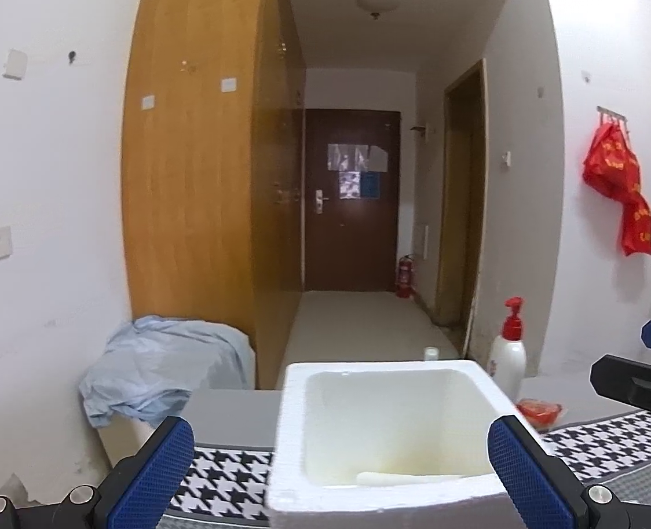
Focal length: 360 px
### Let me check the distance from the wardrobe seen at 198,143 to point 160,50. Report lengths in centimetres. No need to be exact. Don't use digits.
fifty-one centimetres

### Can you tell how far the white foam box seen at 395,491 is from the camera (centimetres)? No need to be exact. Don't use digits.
sixteen centimetres

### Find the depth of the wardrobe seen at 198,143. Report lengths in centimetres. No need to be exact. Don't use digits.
one hundred thirty-two centimetres

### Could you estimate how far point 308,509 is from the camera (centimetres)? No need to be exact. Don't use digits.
fifteen centimetres

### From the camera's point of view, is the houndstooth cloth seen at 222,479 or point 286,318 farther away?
point 286,318

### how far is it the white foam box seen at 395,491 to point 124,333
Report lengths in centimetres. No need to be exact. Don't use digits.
one hundred forty-six centimetres

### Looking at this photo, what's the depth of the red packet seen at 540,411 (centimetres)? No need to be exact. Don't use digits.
forty-three centimetres

